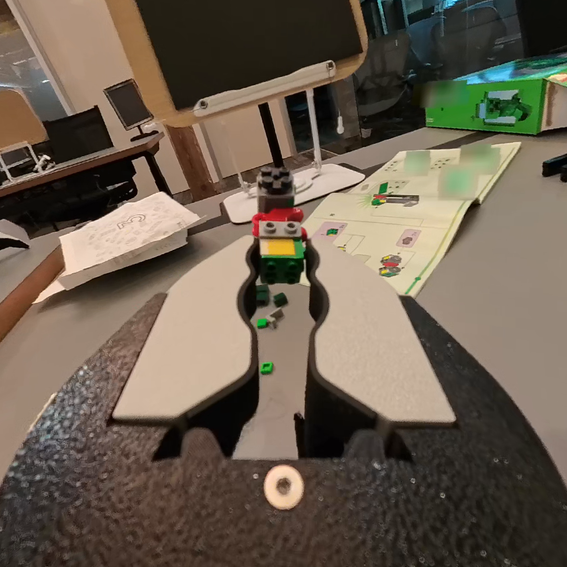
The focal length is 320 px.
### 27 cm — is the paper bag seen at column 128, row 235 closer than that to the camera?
No.

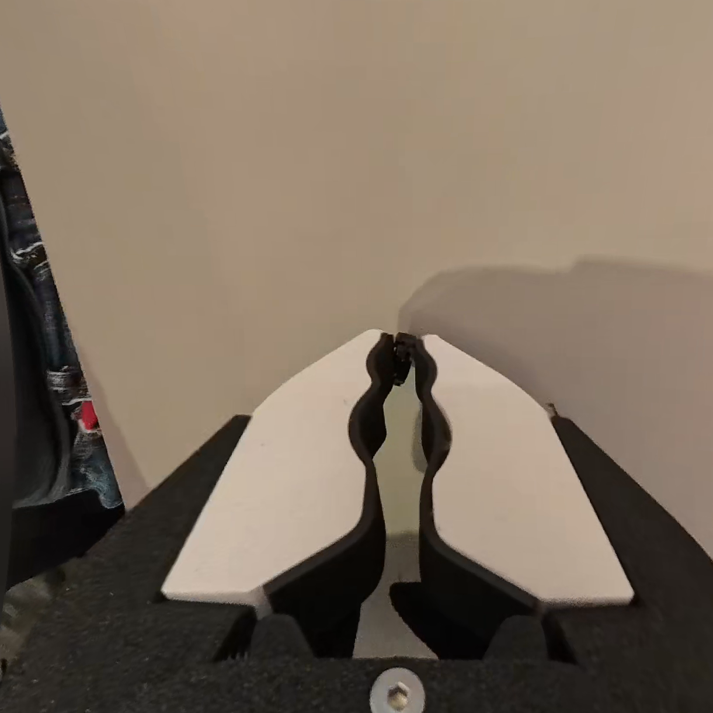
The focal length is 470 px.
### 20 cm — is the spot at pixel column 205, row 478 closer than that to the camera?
Yes.

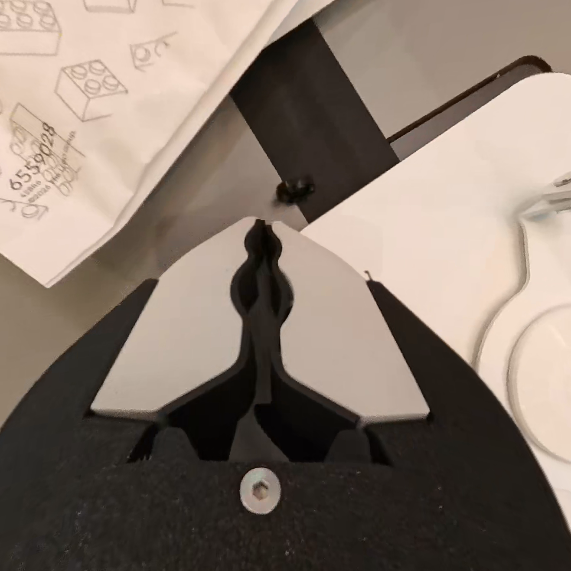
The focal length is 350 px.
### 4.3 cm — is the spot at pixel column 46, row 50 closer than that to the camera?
No.

